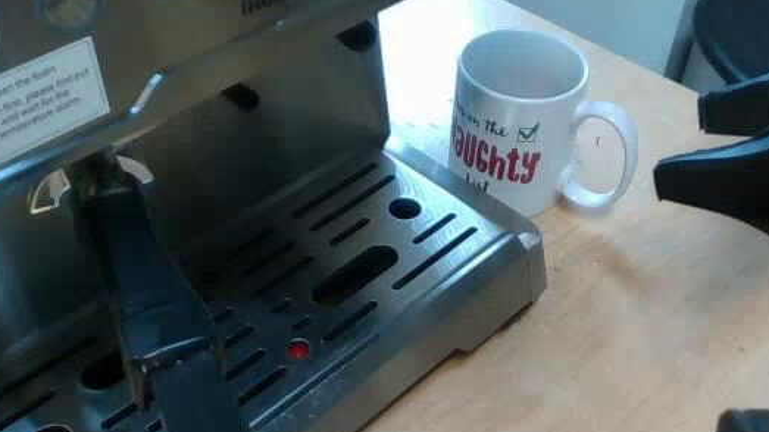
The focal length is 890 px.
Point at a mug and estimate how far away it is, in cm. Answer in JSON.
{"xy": [521, 112], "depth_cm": 52.0}
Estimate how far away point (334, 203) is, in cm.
50.2
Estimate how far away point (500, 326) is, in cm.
51.8
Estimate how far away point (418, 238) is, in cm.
48.6
